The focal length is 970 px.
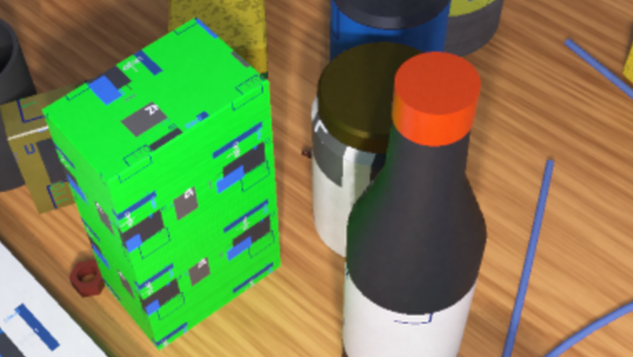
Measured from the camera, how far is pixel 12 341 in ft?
1.70

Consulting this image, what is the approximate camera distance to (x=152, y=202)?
452mm

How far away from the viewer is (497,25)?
695mm

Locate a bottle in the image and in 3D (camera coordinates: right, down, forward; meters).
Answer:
(413, 241), at (0.039, 0.026, 0.402)

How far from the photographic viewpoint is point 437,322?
44.3 cm

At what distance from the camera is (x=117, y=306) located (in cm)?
56.8

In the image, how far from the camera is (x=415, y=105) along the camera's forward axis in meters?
0.35

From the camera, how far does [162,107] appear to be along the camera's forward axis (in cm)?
44.6

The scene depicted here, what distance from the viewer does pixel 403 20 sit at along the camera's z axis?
0.54 m
